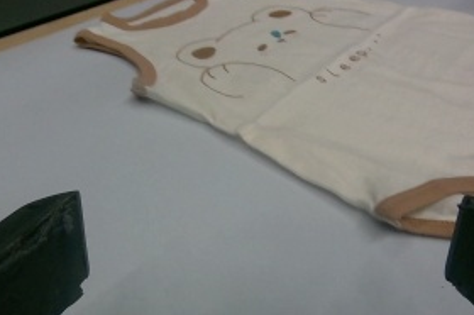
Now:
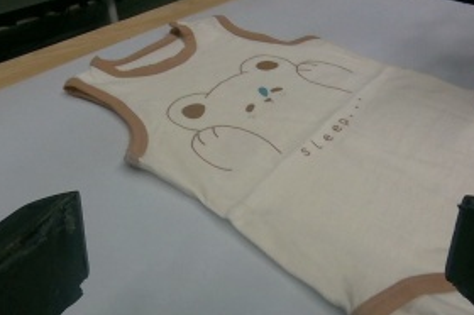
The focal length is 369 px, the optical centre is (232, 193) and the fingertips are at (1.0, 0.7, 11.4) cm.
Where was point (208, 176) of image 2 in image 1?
[217, 102]
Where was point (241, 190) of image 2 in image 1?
[252, 112]
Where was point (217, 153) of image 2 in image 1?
[227, 84]
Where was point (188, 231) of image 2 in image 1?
[196, 148]
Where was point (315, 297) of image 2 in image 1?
[334, 200]
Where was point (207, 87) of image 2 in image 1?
[218, 33]
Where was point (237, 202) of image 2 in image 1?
[248, 121]
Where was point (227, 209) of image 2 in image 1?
[237, 126]
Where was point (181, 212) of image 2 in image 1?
[189, 133]
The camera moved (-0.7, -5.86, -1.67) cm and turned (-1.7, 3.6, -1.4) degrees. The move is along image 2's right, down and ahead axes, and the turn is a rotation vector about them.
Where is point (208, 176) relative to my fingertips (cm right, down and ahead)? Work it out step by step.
Match in image 1: (217, 102)
Lens distortion: small
Corrected for the turn = (217, 102) rotated by (1.7, -3.6, 1.4) degrees = (196, 89)
Parallax in y = 89 - 176 = -87 px
Pixels from centre = 89 - 193 = -104 px
Depth = (focal length * move down - pixels from centre * move ahead) / parallax = (369 * (-5.86) - (-104) * (-1.67)) / (-87) = (-2162.34 - 173.68) / (-87) = -2336.02 / (-87) = 26.9 cm
Right of the camera = (x - centre x) * depth / focal length = (208 - 232) * 26.9 / 369 = -1.7 cm
Down from the camera = (y - centre y) * depth / focal length = (176 - 193) * 26.9 / 369 = -1.2 cm
From the fingertips = (right, down, depth) - fingertips = (-1.7, -1.2, 26.9) - (1.0, 0.7, 11.4) = (-2.7, -1.9, 15.5) cm
Would closing now pinch that exact spot? no
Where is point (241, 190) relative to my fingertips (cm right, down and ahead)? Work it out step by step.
Match in image 1: (252, 112)
Lens distortion: small
Corrected for the turn = (252, 112) rotated by (1.7, -3.6, 1.4) degrees = (231, 101)
Parallax in y = 101 - 190 = -89 px
Pixels from centre = 101 - 193 = -92 px
Depth = (focal length * move down - pixels from centre * move ahead) / parallax = (369 * (-5.86) - (-92) * (-1.67)) / (-89) = (-2162.34 - 153.64) / (-89) = -2315.98 / (-89) = 26.0 cm
Right of the camera = (x - centre x) * depth / focal length = (241 - 232) * 26.0 / 369 = 0.6 cm
Down from the camera = (y - centre y) * depth / focal length = (190 - 193) * 26.0 / 369 = -0.2 cm
From the fingertips = (right, down, depth) - fingertips = (0.6, -0.2, 26.0) - (1.0, 0.7, 11.4) = (-0.4, -0.9, 14.6) cm
Would closing now pinch that exact spot? no
